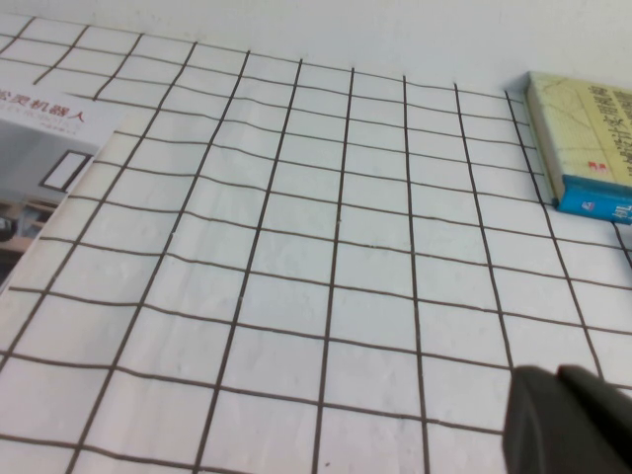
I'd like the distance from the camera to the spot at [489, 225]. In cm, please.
About 40.1cm
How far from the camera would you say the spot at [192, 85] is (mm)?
About 480mm
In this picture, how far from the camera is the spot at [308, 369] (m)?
About 0.292m
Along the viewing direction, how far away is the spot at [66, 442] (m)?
About 0.247m
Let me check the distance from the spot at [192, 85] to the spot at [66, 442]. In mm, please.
About 314mm
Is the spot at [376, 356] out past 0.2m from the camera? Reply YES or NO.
YES
